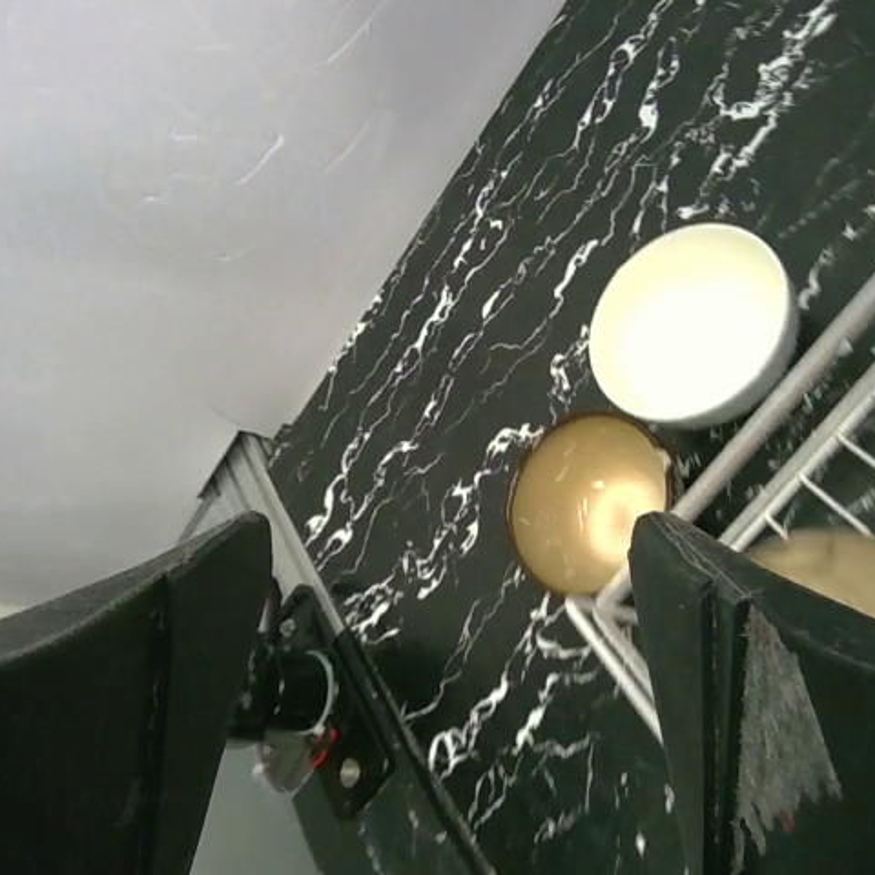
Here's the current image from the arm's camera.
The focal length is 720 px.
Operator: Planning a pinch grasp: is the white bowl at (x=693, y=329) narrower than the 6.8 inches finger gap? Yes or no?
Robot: Yes
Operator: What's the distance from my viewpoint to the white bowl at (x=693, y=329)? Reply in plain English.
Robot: The white bowl at (x=693, y=329) is at a depth of 15.6 inches.
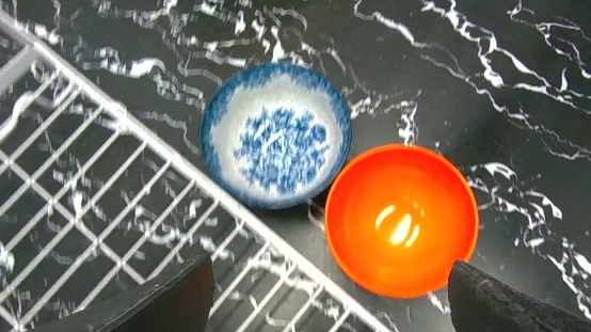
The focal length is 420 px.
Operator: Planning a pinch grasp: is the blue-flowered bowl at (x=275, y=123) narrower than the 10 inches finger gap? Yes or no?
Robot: Yes
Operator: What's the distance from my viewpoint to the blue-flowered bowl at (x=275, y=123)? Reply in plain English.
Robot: The blue-flowered bowl at (x=275, y=123) is at a depth of 14.6 inches.
